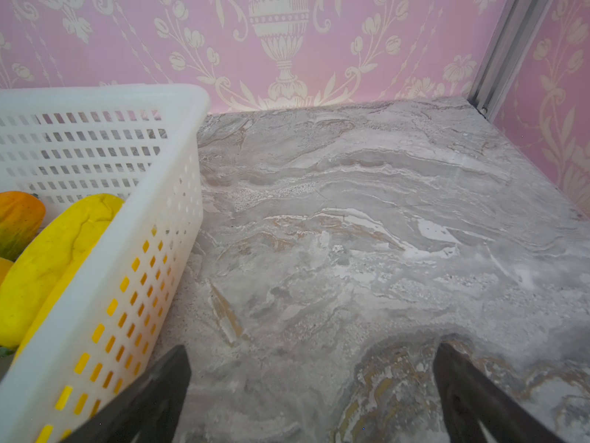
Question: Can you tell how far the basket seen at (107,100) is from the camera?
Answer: Approximately 0.211 metres.

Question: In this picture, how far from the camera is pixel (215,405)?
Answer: It's about 0.153 metres away.

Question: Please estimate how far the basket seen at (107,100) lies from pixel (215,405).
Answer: ~0.230 metres

